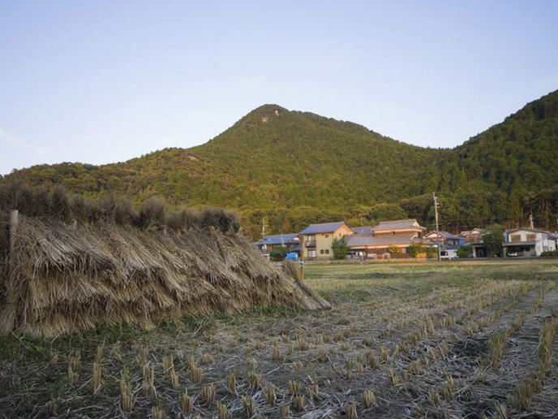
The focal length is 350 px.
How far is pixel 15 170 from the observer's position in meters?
5.29

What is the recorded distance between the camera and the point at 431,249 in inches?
1664

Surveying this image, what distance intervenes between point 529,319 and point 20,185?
336 inches

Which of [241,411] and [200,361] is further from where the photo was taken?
[200,361]

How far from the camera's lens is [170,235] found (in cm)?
644

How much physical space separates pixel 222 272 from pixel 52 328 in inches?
112

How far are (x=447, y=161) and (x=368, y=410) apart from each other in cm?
8618

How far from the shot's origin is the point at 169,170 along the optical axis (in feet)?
176

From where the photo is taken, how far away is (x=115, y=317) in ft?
15.4

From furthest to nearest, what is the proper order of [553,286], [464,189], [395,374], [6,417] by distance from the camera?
[464,189], [553,286], [395,374], [6,417]

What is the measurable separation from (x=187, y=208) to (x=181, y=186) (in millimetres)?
39892

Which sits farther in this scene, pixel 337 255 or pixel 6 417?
pixel 337 255

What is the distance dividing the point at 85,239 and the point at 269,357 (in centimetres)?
308

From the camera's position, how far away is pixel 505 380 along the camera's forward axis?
328cm

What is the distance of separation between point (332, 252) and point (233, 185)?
2240 cm

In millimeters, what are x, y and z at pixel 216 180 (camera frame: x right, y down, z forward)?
(-10681, -4843, 57862)

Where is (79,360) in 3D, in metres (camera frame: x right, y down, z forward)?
(-2.04, 1.54, 3.41)

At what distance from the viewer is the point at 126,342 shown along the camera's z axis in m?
4.28

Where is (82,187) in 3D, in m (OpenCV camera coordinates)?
(-4.21, -0.46, 7.18)

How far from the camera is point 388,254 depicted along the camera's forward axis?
45663mm

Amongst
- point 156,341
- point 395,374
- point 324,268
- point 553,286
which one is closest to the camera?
point 395,374

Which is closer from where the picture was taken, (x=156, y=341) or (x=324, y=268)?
(x=156, y=341)

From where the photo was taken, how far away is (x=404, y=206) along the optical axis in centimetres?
7359
